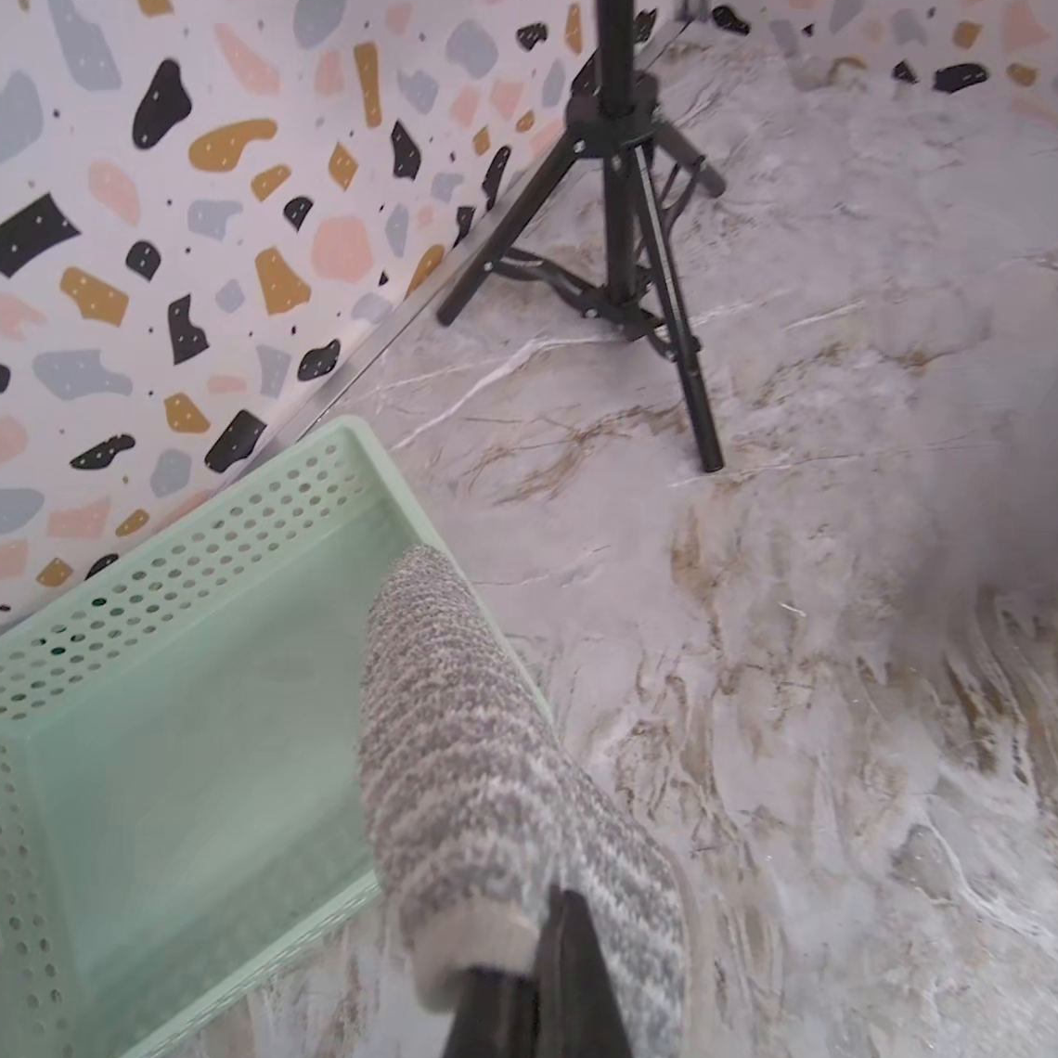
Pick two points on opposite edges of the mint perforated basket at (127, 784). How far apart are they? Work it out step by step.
Real size ≈ 25.4 cm
Edges: (50, 605), (285, 963)
Size in the image = sqrt((285 - 50)^2 + (963 - 605)^2) = 428 px
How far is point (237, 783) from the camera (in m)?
0.410
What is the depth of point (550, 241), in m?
0.562
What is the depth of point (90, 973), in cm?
37.6
